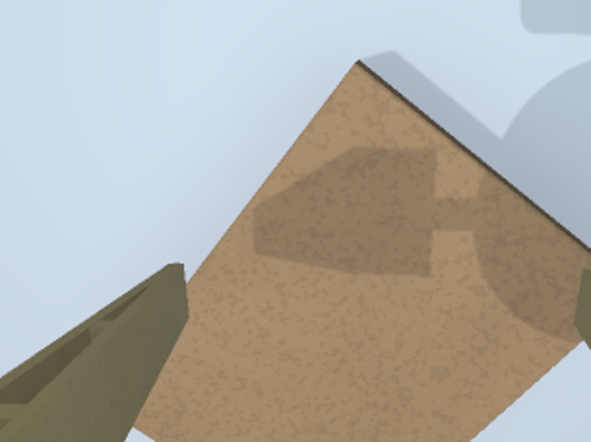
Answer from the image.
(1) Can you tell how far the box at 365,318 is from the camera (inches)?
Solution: 6.0 inches
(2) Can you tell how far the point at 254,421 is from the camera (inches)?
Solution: 6.8 inches
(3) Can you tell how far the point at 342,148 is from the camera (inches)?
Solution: 5.3 inches
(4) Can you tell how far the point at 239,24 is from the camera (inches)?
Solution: 6.2 inches
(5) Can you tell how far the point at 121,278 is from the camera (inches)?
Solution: 7.9 inches
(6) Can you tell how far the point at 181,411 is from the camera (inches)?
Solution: 6.9 inches
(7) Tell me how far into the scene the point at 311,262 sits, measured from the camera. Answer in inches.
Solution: 5.8 inches
